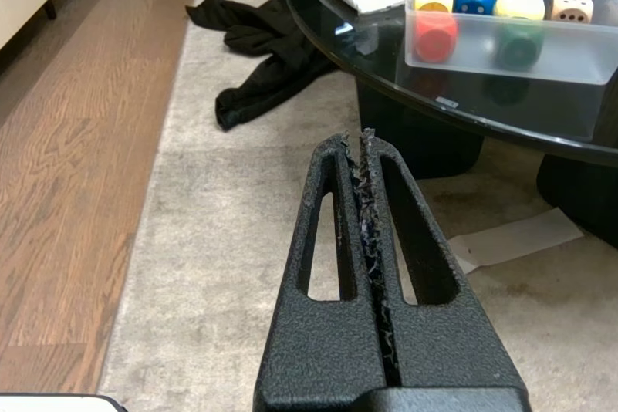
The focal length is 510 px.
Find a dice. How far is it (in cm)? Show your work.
Pixel: (570, 3)
Opposite edges: (552, 4), (592, 10)
Span in pixels = sqrt((592 - 552)**2 + (10 - 4)**2) = 40 px
Actual span ~ 4.8 cm
Distance = focal length * actual span / span in pixels = 510 * 4.8 / 40 = 61.2 cm
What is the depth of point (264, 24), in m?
1.434
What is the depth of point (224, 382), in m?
0.745
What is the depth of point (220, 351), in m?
0.781
